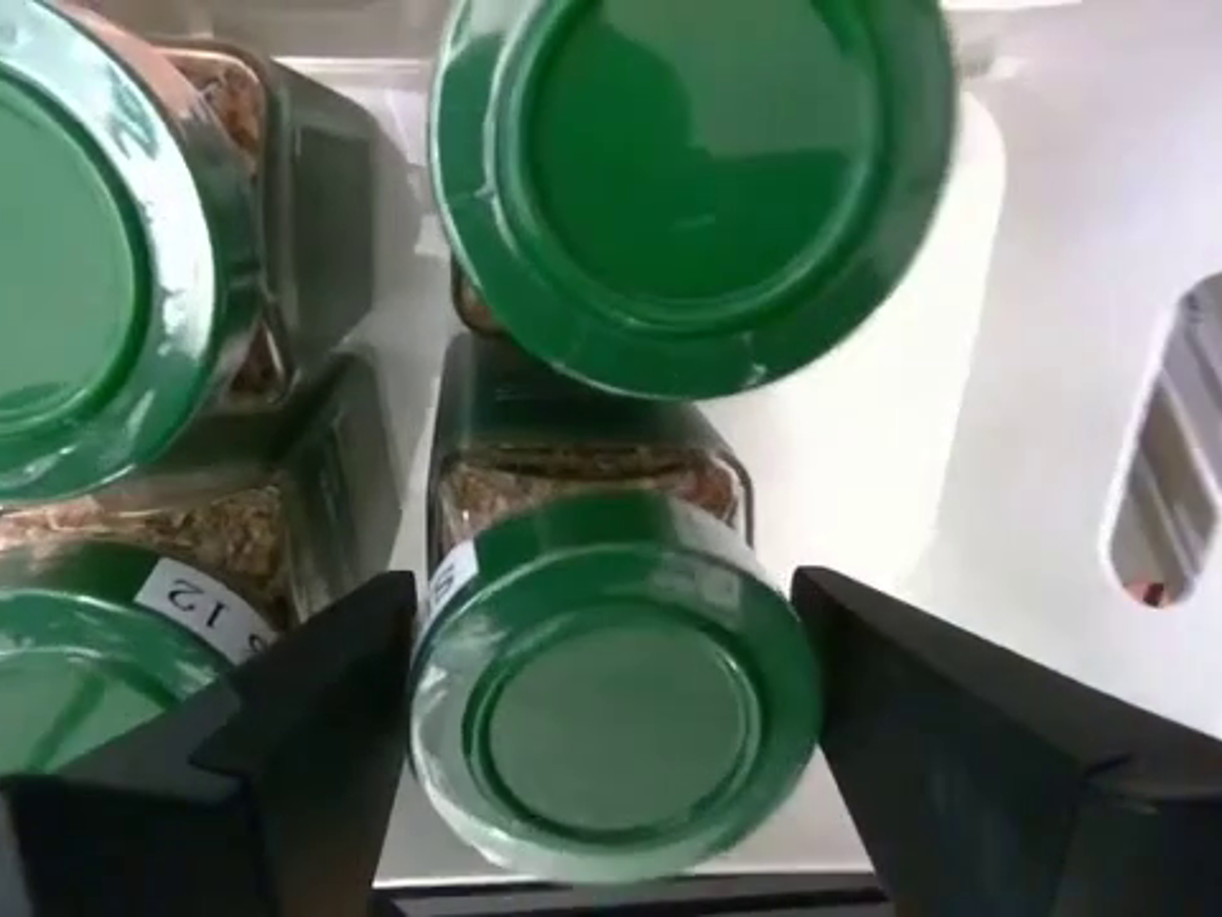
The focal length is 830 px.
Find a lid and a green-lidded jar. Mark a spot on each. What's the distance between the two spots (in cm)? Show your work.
Lid: pixel (691, 149), depth ≈ 6.9 cm
Green-lidded jar: pixel (80, 635), depth ≈ 8.5 cm
Gap across the image ≈ 7.4 cm
Depth gap = 8.5 − 6.9 = 1.6 cm
Total distance = √(gap across the image² + depth gap²) = √(7.4² + 1.6²) = 7.6 cm
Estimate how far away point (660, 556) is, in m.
0.077
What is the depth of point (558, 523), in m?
0.082
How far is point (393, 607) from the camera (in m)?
0.092
